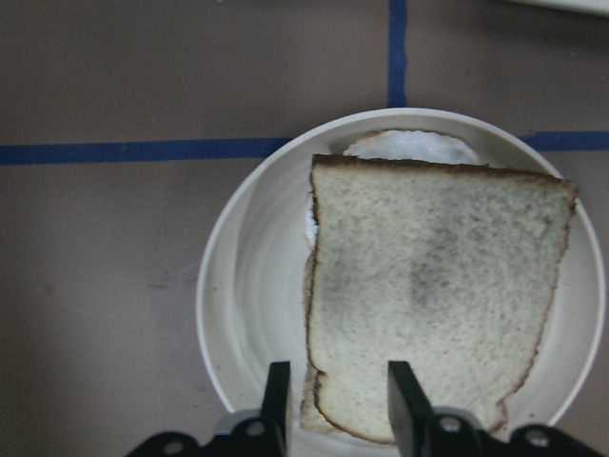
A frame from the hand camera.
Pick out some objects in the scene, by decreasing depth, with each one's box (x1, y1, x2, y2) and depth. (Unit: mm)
- white bread slice: [300, 255, 337, 434], 234 mm
- white plate: [197, 109, 604, 457], 233 mm
- fried egg: [306, 129, 482, 248], 203 mm
- white bread slice: [302, 155, 577, 444], 190 mm

